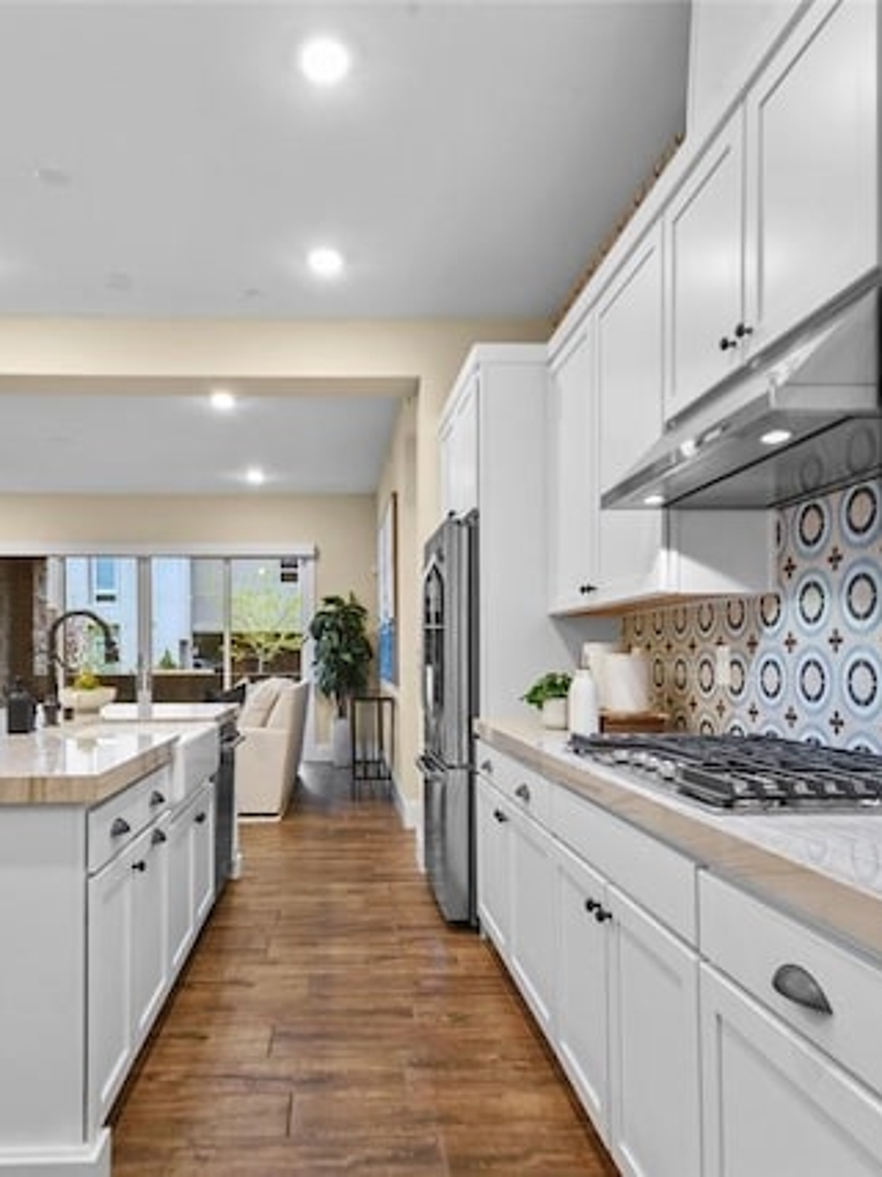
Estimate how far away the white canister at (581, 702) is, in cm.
269.9
